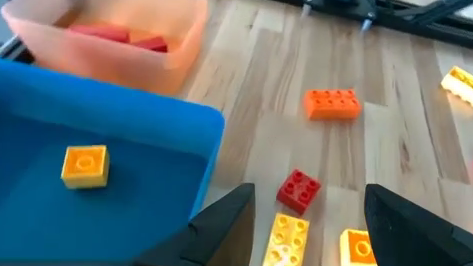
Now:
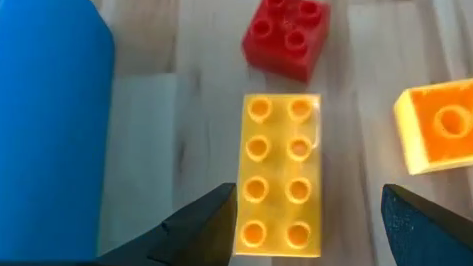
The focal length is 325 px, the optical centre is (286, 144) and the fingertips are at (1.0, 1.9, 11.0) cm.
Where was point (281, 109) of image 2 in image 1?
[292, 223]
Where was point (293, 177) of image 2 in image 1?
[292, 253]
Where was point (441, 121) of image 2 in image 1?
[358, 247]
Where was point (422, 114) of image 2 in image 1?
[351, 242]
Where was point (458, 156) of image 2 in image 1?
[362, 264]
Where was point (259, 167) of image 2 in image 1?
[278, 245]
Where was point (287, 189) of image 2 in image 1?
[288, 258]
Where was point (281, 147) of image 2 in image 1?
[289, 239]
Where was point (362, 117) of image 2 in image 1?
[324, 238]
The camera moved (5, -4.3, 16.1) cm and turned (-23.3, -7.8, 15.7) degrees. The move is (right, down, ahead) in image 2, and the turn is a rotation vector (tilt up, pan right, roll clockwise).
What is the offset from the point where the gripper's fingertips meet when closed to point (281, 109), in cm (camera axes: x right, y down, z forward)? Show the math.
Match in image 1: (292, 223)
Lens distortion: small
Without the rotation = (292, 223) rotated by (23.3, 7.8, -15.7) degrees = (339, 80)
Disparity in x = 339 - 281 = 58 px
Pixels from centre = 339 - 286 = 53 px
Depth = (focal length * move right - pixels from centre * move ahead) / disparity = (325 * 5 - 53 * 16.1) / 58 = (1625 - 853.3) / 58 = 771.7 / 58 = 13.3 cm
Right of the camera = (x - centre x) * depth / focal length = (281 - 286) * 13.3 / 325 = -0.2 cm
Down from the camera = (y - centre y) * depth / focal length = (109 - 144) * 13.3 / 325 = -1.4 cm
From the fingertips = (right, down, depth) - fingertips = (-0.2, -1.4, 13.3) - (1.0, 1.9, 11.0) = (-1.2, -3.3, 2.3) cm
Would the fingertips close on that exact spot? no
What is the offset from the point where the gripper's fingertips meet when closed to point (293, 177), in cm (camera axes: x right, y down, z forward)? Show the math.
Match in image 1: (292, 253)
Lens distortion: small
Without the rotation = (292, 253) rotated by (23.3, 7.8, -15.7) degrees = (346, 107)
Disparity in y = 107 - 177 = -70 px
Pixels from centre = 107 - 144 = -37 px
Depth = (focal length * move down - pixels from centre * move ahead) / disparity = (325 * (-4.3) - (-37) * 16.1) / (-70) = (-1397.5 - (-595.7)) / (-70) = -801.8 / (-70) = 11.5 cm
Right of the camera = (x - centre x) * depth / focal length = (293 - 286) * 11.5 / 325 = 0.2 cm
Down from the camera = (y - centre y) * depth / focal length = (177 - 144) * 11.5 / 325 = 1.2 cm
From the fingertips = (right, down, depth) - fingertips = (0.2, 1.2, 11.5) - (1.0, 1.9, 11.0) = (-0.8, -0.7, 0.5) cm
Would the fingertips close on that exact spot? maybe
